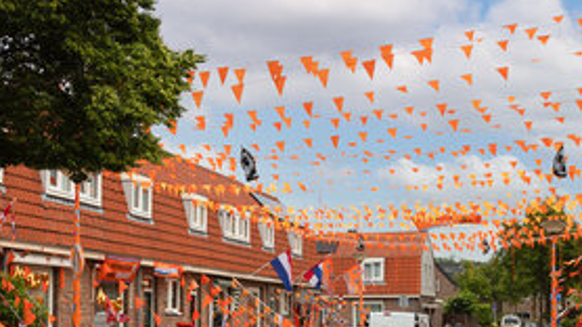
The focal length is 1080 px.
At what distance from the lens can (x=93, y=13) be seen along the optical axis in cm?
1289

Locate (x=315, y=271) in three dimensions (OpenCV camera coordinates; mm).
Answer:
(807, 3740, 37903)

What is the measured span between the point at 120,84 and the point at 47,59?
3.43 feet

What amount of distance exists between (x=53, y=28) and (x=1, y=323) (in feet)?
26.2

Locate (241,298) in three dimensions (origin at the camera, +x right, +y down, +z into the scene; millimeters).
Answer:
(-1861, 5040, 40531)

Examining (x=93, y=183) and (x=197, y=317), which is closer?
(x=93, y=183)

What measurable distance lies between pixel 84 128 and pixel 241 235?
28.1m

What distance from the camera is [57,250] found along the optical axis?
82.4 ft

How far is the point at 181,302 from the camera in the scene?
3462 cm

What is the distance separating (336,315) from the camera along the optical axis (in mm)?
57838

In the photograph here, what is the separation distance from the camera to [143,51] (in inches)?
514

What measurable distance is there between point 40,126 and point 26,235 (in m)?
10.8

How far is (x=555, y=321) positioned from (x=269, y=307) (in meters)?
12.7

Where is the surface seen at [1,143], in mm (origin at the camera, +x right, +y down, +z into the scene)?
(-3764, -255, 13777)

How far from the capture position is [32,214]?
2434 cm

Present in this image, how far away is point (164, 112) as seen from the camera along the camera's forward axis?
13609 millimetres

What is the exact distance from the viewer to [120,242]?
95.9 feet

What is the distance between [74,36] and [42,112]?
1.43m

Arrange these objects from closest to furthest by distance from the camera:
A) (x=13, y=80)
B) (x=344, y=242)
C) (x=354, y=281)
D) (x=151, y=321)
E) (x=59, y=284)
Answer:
1. (x=13, y=80)
2. (x=59, y=284)
3. (x=151, y=321)
4. (x=354, y=281)
5. (x=344, y=242)

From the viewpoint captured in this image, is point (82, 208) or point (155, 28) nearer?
point (155, 28)

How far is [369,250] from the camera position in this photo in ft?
237

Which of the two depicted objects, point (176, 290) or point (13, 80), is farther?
point (176, 290)

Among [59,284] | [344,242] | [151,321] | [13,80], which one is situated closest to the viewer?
[13,80]
